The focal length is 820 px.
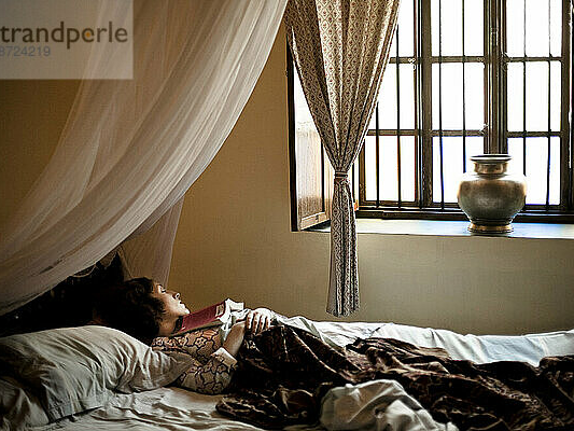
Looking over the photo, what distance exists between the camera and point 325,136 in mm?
3897

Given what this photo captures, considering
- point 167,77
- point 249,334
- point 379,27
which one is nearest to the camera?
point 167,77

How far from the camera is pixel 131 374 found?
266cm

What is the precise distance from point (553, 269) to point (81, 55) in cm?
226

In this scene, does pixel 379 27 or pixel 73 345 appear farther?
pixel 379 27

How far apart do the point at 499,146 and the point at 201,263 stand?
164 centimetres

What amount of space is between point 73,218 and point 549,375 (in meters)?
1.47

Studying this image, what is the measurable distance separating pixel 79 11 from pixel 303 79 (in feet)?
4.03

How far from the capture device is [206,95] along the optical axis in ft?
7.98

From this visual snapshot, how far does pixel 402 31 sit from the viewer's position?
4233mm

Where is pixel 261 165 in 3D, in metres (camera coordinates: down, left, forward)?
(-0.25, 0.13, 4.13)

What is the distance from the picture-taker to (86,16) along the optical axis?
283 cm

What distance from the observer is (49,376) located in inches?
94.7

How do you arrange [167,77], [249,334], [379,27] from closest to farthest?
[167,77], [249,334], [379,27]

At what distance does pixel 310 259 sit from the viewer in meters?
4.12

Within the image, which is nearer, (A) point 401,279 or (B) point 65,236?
(B) point 65,236

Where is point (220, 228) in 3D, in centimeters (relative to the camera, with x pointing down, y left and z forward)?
(7, 35, 424)

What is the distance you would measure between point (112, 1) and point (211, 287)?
2145mm

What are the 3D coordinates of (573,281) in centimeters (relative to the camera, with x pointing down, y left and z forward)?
(30, -130, 371)

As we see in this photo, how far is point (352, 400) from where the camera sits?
2.27 metres

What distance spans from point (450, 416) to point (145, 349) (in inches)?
42.6

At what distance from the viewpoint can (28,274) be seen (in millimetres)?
2421

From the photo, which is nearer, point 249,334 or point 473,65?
point 249,334
